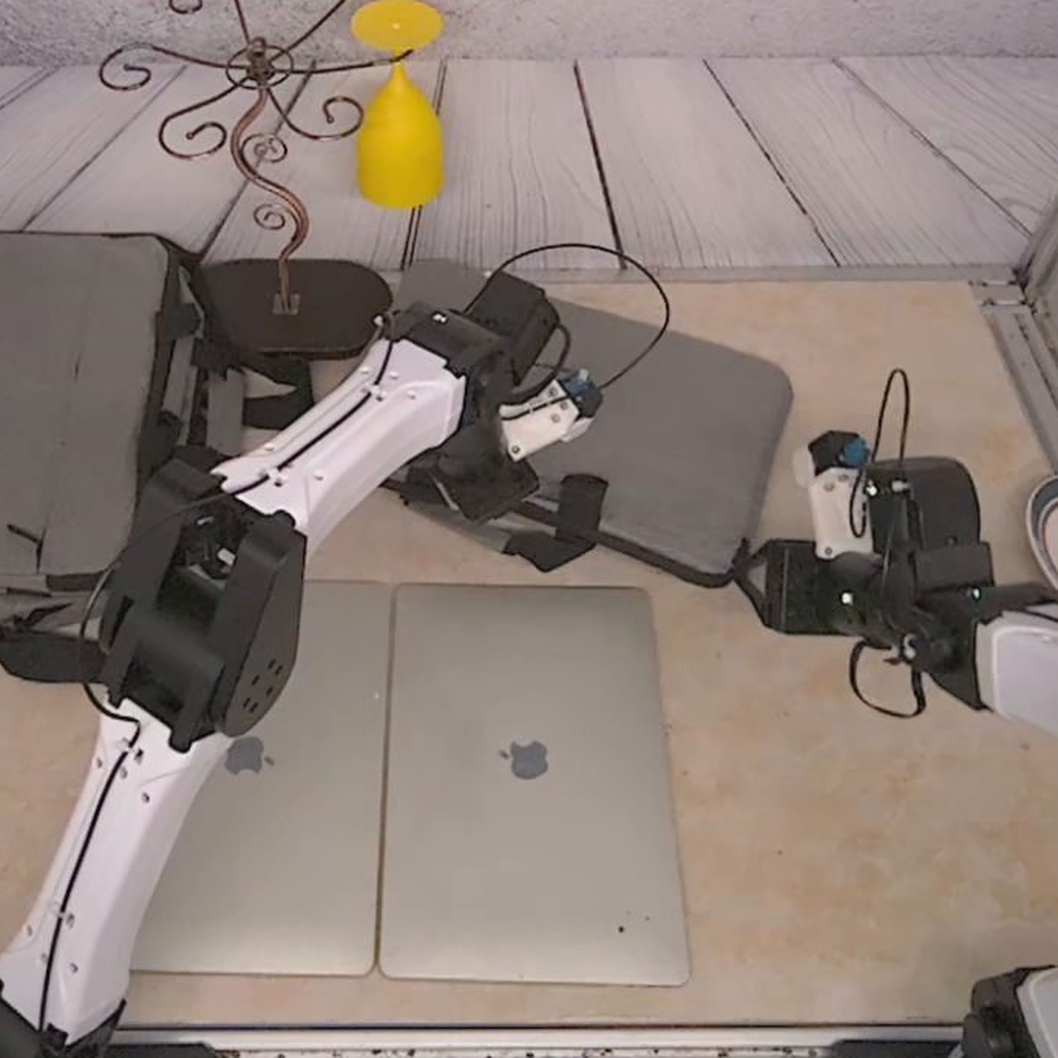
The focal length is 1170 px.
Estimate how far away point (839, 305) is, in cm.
121.8
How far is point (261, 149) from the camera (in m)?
1.025
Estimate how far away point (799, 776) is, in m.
0.890
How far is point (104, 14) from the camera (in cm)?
104.3
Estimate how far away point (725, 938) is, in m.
0.819
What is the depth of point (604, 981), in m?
0.791
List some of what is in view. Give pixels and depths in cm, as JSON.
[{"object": "silver apple laptop", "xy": [271, 861], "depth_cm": 113.1}, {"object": "copper wire jewelry stand", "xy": [283, 305], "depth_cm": 118.8}]
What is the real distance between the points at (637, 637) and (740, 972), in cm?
25.2
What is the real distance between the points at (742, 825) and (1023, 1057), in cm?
24.3
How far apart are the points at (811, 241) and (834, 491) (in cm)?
47.0
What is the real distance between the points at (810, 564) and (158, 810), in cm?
47.6
